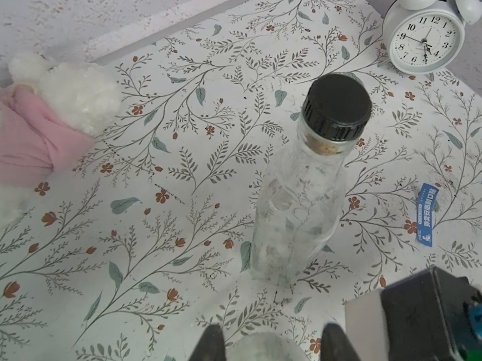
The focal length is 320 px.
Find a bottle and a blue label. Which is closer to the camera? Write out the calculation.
Bottle: pixel (301, 196), depth ≈ 19.1 cm
Blue label: pixel (429, 192), depth ≈ 41.3 cm
Comparison: 19.1 < 41.3
Answer: bottle
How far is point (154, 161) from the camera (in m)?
0.402
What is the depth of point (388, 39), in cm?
47.3
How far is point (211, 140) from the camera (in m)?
0.425
